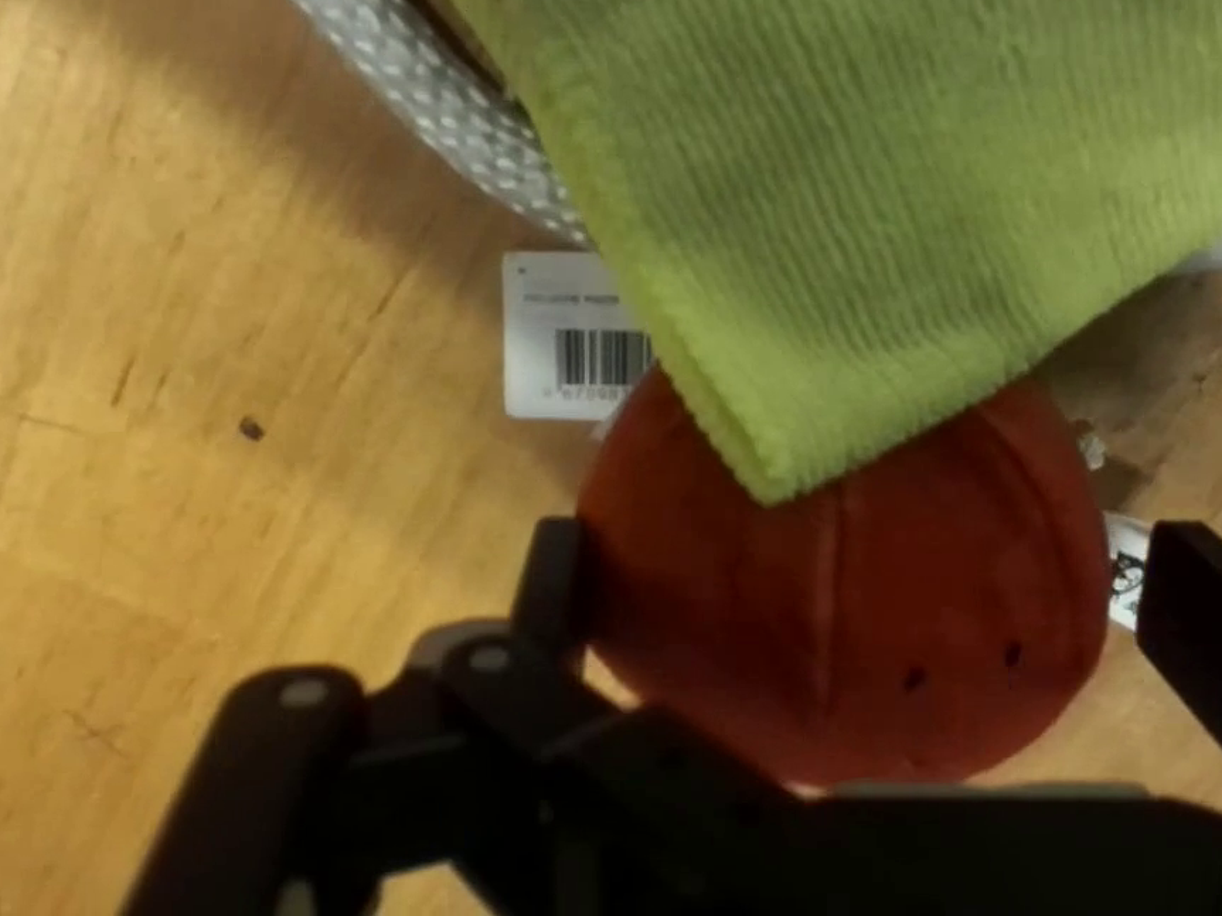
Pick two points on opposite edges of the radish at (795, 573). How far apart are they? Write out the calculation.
Actual size ≈ 7.0 cm
Opposite edges: (595, 557), (1107, 600)
Size in pixels = √((1107 − 595)² + (600 − 557)²) = 514 px
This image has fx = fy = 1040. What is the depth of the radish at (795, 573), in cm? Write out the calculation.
Depth = focal length × actual size ÷ size in pixels = 1040 × 7.0 ÷ 514 = 14.2 cm
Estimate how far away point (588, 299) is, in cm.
18.3
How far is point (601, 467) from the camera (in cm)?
15.3
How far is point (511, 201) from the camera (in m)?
0.16
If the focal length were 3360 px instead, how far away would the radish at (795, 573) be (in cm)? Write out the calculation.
Depth = focal length × actual size ÷ size in pixels = 3360 × 7.0 ÷ 514 = 45.8 cm
